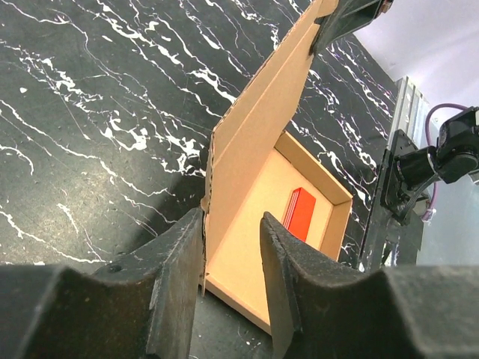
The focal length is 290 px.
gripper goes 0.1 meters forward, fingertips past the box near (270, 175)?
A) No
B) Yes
A) No

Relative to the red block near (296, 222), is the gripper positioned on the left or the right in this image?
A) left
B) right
A) left

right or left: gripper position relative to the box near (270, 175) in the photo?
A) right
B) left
B) left

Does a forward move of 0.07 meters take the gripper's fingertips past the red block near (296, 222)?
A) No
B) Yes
A) No

